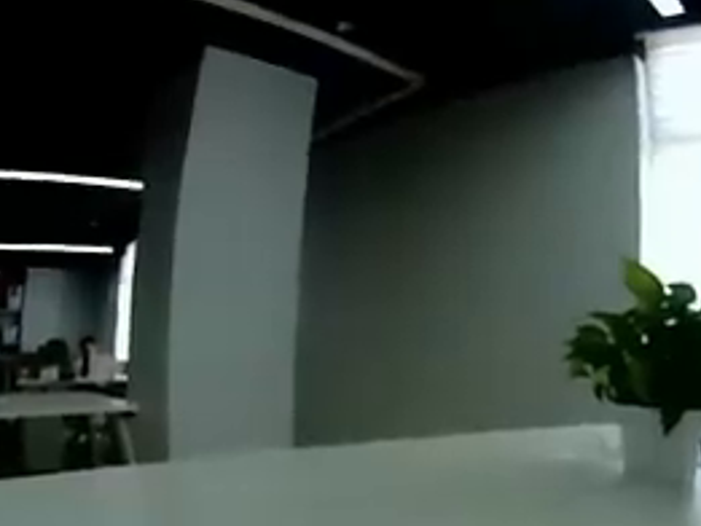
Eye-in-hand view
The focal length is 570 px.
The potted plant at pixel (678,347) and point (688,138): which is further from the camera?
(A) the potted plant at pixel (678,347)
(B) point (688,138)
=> (B)
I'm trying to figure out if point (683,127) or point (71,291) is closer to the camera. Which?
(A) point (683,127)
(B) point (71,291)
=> (A)
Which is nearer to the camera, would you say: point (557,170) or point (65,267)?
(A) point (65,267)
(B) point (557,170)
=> (B)
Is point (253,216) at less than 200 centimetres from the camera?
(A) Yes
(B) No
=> (B)
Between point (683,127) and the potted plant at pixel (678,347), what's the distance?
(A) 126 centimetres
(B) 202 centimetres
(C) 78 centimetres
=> (B)
